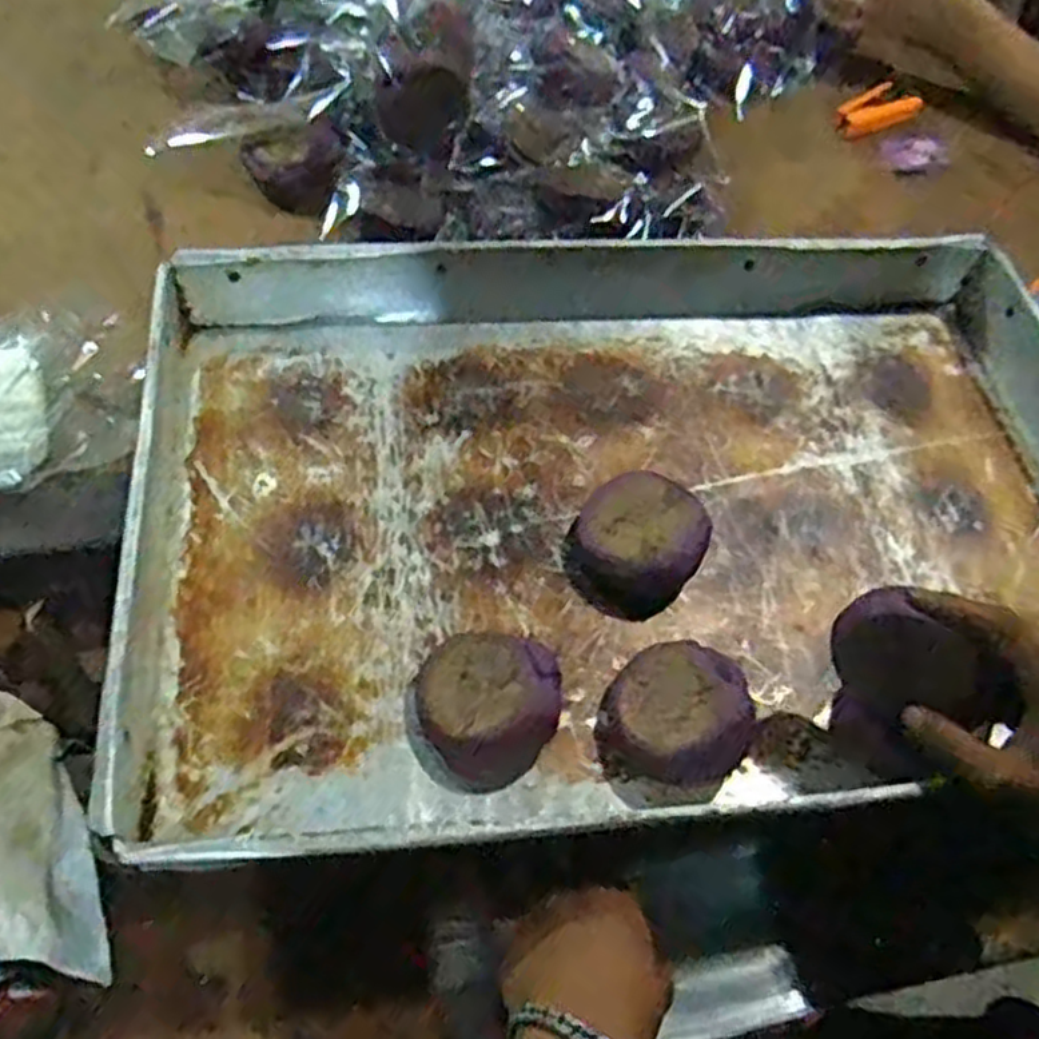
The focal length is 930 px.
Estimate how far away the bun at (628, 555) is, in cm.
58.6
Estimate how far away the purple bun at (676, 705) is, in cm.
51.8
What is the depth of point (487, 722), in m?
0.498
